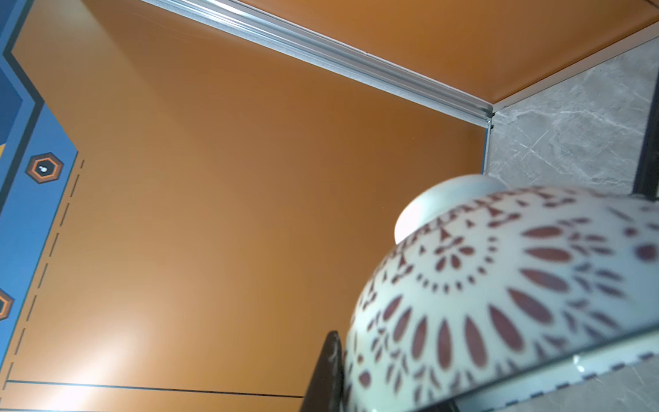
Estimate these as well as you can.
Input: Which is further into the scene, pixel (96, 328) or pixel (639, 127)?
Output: pixel (96, 328)
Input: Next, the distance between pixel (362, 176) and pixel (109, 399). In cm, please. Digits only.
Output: 54.2
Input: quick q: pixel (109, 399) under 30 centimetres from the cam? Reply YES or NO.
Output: NO
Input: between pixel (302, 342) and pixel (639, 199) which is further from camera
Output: pixel (302, 342)
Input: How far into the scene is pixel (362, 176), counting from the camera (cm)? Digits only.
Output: 61.1
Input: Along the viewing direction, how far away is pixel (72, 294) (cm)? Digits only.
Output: 49.6
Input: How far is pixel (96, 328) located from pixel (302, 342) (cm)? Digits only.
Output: 32.8
